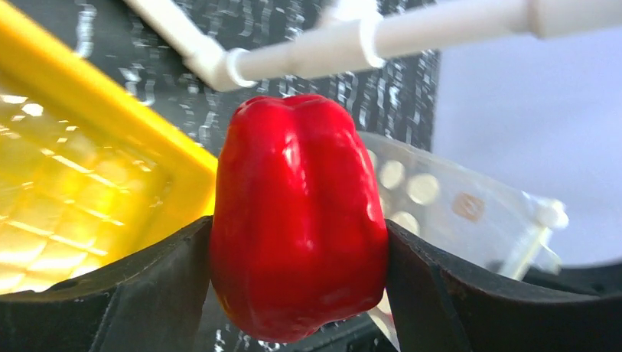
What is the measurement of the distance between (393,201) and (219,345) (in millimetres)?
237

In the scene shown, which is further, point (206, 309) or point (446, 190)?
point (206, 309)

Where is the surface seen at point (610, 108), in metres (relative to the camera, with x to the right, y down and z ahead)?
(0.602, -0.136, 0.678)

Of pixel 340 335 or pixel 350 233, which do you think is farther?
pixel 340 335

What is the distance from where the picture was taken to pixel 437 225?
0.969 ft

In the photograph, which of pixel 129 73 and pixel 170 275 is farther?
pixel 129 73

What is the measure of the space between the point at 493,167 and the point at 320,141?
0.80 metres

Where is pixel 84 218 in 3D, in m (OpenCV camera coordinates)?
(-0.167, 0.031, 0.236)

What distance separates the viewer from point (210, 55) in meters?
0.28

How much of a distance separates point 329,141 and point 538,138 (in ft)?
2.65

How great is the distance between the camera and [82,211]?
0.769 feet

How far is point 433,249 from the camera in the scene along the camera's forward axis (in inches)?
3.90

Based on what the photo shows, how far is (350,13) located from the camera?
0.22 m

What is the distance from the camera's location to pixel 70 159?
8.93 inches

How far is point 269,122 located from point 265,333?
7.4cm

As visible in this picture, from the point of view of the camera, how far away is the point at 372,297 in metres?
0.12

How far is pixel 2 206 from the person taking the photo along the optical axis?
7.88 inches
